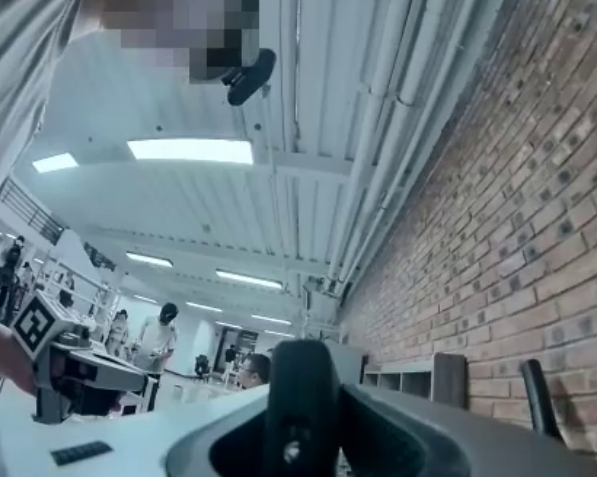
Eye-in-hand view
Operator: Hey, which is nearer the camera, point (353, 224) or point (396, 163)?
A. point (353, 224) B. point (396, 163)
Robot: B. point (396, 163)
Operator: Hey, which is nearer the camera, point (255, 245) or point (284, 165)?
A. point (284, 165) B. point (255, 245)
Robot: A. point (284, 165)
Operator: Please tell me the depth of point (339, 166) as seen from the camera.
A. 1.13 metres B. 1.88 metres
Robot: B. 1.88 metres
